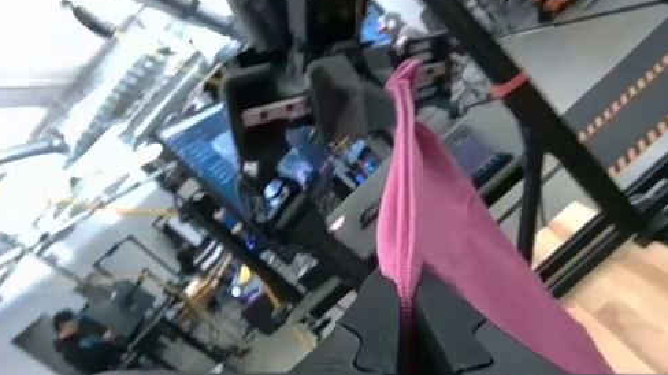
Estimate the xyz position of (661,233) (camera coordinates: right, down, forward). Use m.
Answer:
(0.477, 0.066, 0.609)

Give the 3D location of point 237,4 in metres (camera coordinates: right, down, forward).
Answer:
(-0.081, -0.154, 0.387)

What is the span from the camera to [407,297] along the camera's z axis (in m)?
0.085

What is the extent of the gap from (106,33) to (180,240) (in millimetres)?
2114

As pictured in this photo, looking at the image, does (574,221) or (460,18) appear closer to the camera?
(460,18)

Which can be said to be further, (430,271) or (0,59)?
(0,59)

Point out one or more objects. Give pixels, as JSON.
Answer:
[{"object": "towel", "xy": [468, 259]}]

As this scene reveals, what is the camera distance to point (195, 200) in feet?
3.739

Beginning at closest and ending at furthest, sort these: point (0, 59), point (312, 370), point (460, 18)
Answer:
point (312, 370)
point (460, 18)
point (0, 59)

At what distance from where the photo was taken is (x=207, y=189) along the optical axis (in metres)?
0.997

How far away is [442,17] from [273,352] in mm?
3633

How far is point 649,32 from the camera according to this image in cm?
280.8

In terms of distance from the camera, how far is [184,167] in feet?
3.234

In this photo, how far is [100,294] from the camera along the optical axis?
4001mm

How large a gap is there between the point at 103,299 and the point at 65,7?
2398mm

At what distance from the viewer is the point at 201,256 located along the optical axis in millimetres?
4823

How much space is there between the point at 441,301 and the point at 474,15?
57.7cm

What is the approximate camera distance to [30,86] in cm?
385.2
